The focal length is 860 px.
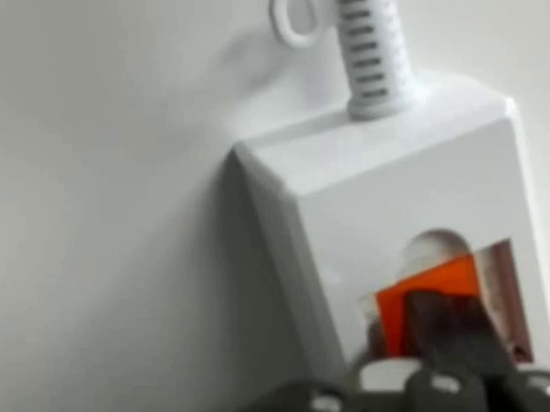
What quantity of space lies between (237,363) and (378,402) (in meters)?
0.082

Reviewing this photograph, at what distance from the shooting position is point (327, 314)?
164 mm

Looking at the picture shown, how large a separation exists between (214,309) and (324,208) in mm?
55

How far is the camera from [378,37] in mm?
169

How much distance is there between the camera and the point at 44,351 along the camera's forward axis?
0.193 m

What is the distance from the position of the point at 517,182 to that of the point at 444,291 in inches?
1.01

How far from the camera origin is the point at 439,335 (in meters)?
0.146

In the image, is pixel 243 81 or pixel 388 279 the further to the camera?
pixel 243 81

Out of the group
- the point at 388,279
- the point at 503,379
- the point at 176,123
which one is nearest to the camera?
the point at 503,379

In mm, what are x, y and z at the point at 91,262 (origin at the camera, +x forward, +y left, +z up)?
(190, 40, -13)

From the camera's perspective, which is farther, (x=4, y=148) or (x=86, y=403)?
(x=86, y=403)

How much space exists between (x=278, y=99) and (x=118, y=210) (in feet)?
0.140

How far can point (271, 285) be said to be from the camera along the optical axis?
203 mm

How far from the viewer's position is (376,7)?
168mm

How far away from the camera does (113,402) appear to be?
0.660 ft

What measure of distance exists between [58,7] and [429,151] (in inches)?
3.07

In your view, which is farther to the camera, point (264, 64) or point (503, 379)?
point (264, 64)

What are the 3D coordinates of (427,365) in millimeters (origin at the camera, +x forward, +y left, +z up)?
(135, -24, -26)

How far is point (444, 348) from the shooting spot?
0.140 metres

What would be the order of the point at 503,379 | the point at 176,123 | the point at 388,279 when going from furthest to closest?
the point at 176,123
the point at 388,279
the point at 503,379

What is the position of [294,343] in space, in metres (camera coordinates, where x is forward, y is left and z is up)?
(0.210, -0.005, -0.034)

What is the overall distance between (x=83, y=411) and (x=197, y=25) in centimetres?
9.3

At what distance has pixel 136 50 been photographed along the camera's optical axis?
17.9 centimetres
